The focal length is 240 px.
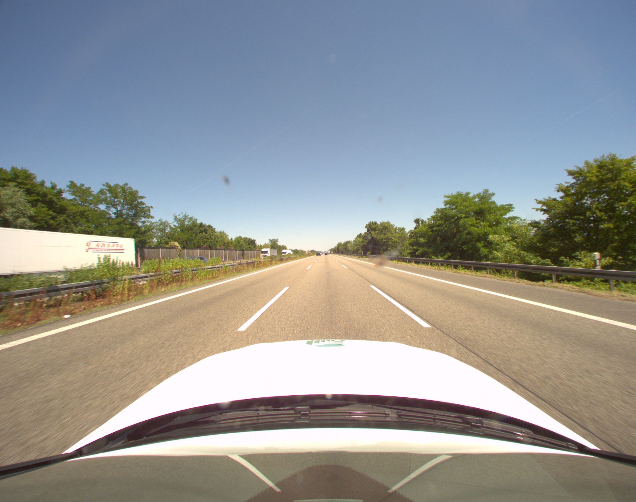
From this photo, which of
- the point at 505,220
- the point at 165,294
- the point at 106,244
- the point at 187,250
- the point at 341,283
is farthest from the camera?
the point at 187,250

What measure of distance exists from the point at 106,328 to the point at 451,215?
29.2 metres

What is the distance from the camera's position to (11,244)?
15.2m

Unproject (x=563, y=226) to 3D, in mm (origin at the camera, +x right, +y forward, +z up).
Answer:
(13399, 13237, 1266)

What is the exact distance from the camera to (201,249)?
5397 cm

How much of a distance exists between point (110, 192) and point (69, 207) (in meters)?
4.59

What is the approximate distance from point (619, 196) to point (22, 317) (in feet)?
75.9

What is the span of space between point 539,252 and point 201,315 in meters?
19.1

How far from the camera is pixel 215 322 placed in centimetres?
530

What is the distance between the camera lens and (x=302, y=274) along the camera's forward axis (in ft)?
55.2

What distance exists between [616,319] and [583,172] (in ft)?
38.1

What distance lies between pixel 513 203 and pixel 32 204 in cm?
5293

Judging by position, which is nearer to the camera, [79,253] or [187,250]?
[79,253]

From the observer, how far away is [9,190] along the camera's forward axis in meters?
25.2

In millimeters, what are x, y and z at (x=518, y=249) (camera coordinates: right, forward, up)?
(14900, 18047, 22)

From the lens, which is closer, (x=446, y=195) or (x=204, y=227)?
(x=446, y=195)

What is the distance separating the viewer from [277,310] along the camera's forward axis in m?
6.30

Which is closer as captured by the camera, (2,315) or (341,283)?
(2,315)

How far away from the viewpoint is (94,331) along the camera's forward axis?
4.89 m

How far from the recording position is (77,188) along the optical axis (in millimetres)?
32682

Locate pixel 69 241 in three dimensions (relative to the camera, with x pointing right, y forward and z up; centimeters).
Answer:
(-1986, 1866, 64)

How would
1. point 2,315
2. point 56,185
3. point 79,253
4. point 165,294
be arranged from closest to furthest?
1. point 2,315
2. point 165,294
3. point 79,253
4. point 56,185

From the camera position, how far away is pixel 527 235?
16.0 metres
